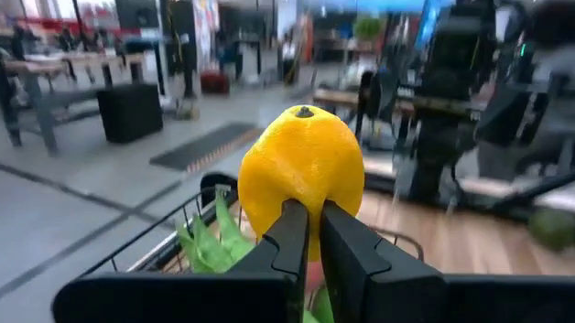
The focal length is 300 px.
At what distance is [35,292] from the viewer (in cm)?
141.2

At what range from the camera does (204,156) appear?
119.11 inches

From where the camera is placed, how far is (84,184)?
7.847 ft

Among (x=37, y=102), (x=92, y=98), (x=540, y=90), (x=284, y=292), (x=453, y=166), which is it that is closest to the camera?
(x=284, y=292)

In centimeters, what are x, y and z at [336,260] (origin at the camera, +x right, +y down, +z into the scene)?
(1.3, 2.6, 7.8)

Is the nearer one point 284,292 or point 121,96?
point 284,292

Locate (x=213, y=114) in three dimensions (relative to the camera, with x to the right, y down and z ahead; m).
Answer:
(-1.082, -0.685, 4.378)

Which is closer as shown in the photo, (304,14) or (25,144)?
(25,144)

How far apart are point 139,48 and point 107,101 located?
1084 mm

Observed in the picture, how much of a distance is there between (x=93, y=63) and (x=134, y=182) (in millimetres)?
1560

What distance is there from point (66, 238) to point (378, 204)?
6.356 feet

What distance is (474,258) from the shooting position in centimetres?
48.7

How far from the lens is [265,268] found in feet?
0.197

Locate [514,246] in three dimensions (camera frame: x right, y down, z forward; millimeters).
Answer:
(404, 152, 516)

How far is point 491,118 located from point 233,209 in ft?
1.505

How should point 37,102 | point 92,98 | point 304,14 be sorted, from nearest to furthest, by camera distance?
point 37,102
point 92,98
point 304,14

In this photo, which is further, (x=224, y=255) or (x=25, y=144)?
(x=25, y=144)

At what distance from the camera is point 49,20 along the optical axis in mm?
3395

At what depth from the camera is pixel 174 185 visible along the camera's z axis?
2.431 m

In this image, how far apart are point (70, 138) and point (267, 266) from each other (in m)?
4.035

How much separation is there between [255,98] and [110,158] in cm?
296.0

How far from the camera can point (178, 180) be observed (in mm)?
2501

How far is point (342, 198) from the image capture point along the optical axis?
11.3 cm
